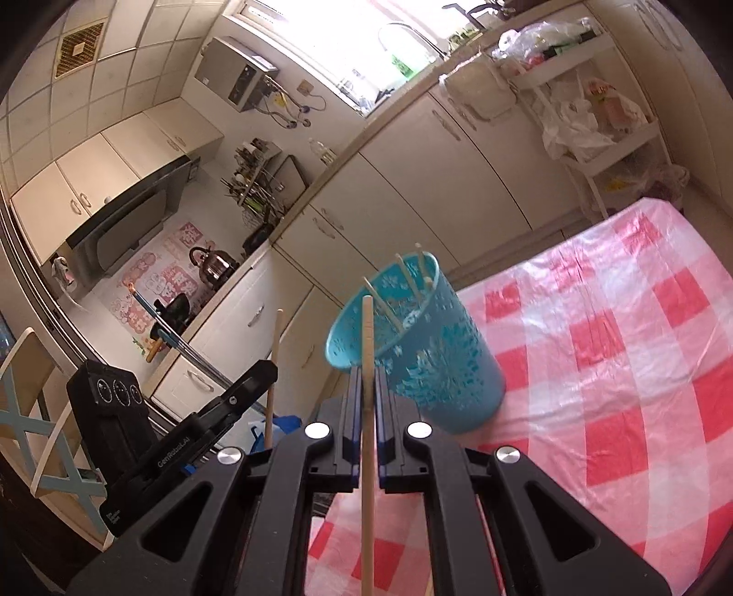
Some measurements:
Depth to the blue basket at (440, 367), please. Roughly is fine.
21 centimetres
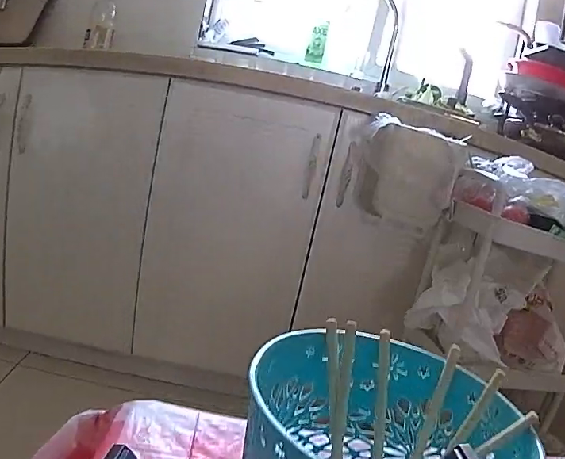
Depth to pixel (249, 117), please. Roughly is fine.
102 centimetres
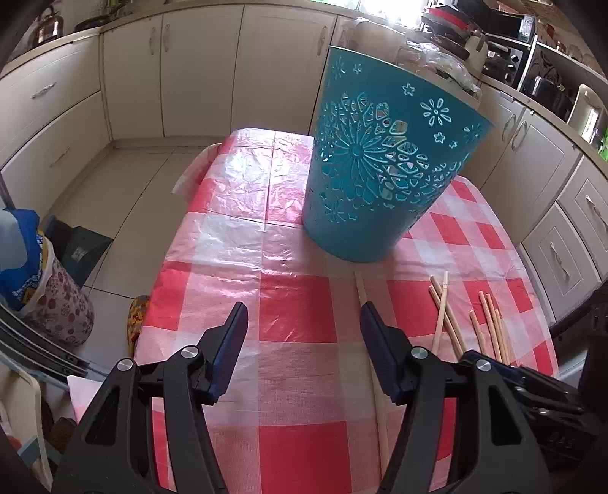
Depth to the teal cut-out bin at (384, 171), please. Roughly is fine.
13 centimetres
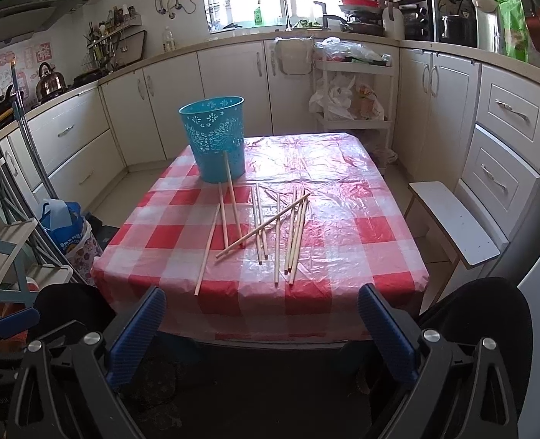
Depth to pixel (249, 23), please. Roughly is fine.
130 centimetres
